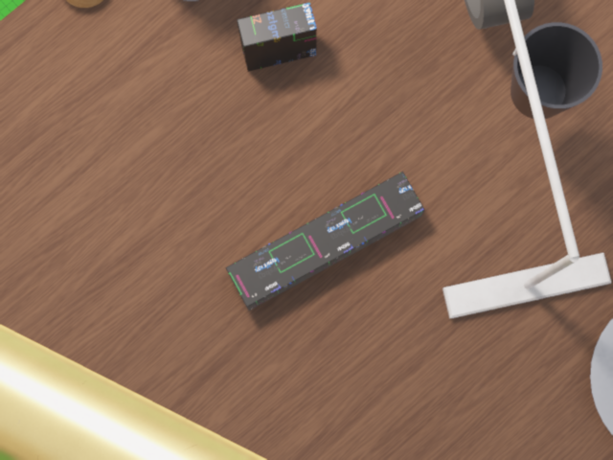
Is the cup @ 557,69 nearer than 100 inches to the camera or not?
[1] Yes
[2] No
-> 1
Could you estimate how far the box @ 278,36 is from the camera?
[1] 23.6 inches
[2] 6.2 inches
[3] 12.1 inches
[4] 46.1 inches
-> 4
Give me the depth of point 392,219.
[1] 46.9 inches
[2] 87.3 inches
[3] 301.4 inches
[4] 162.2 inches
-> 1
Hey, which is nearer the camera, point 417,203 or point 172,419?
[1] point 417,203
[2] point 172,419
-> 2
I need to know: is point 116,76 nearer the camera than point 72,453 is?
[1] No
[2] Yes
-> 1
Not the pixel distance, the real one: how far is the box @ 278,36 from the cup @ 557,69?
[1] 10.2 inches
[2] 6.0 inches
[3] 17.4 inches
[4] 3.5 inches
-> 1
